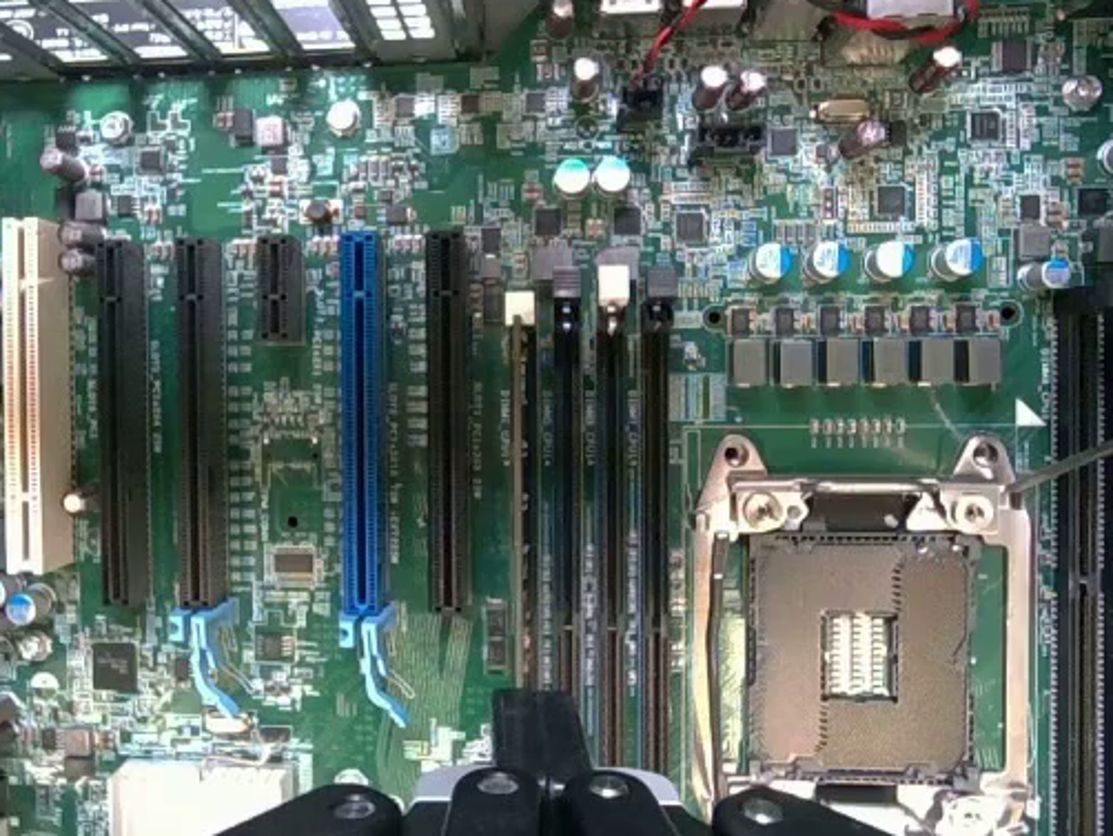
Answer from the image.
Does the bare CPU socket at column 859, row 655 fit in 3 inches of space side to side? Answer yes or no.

Yes.

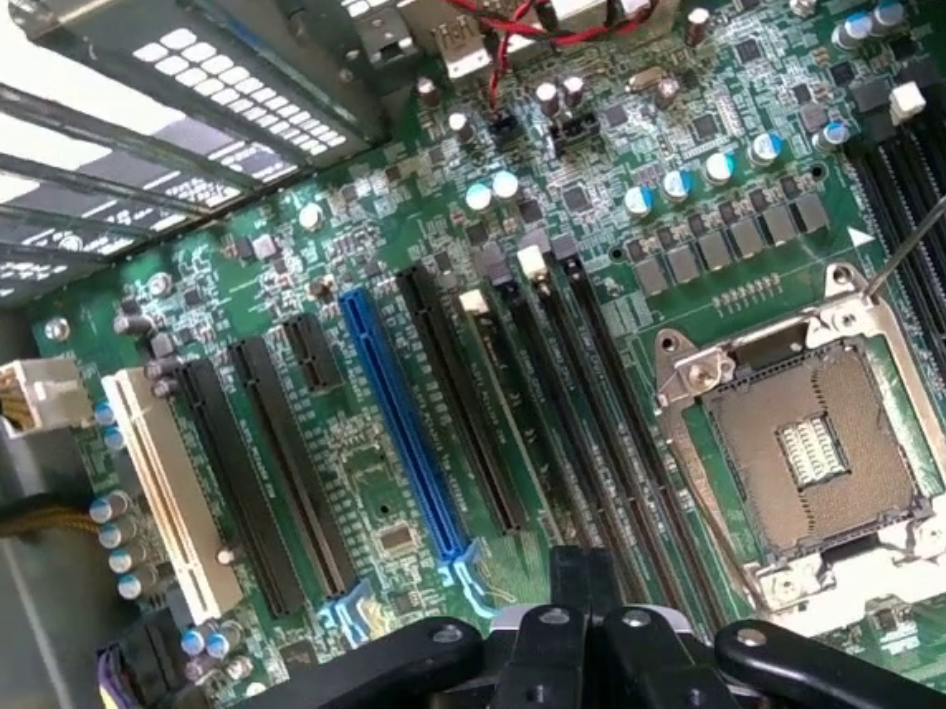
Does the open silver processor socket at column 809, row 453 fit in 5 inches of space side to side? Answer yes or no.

Yes.

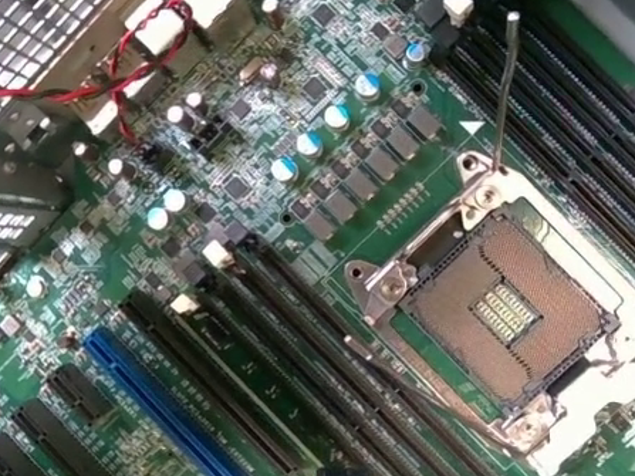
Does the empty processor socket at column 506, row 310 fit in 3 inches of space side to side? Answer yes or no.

Yes.

